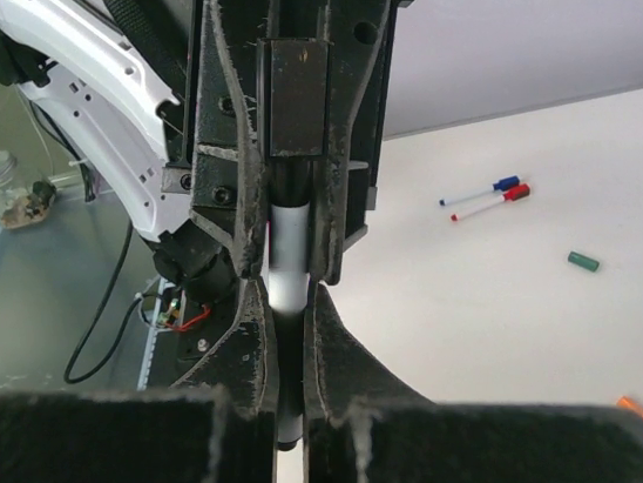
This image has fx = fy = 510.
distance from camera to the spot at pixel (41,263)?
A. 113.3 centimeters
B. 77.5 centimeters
B.

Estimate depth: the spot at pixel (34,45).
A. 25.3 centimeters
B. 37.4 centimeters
B.

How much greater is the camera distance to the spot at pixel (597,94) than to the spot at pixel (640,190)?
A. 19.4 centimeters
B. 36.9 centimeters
A.

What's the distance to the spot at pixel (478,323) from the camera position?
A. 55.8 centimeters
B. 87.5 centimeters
A.

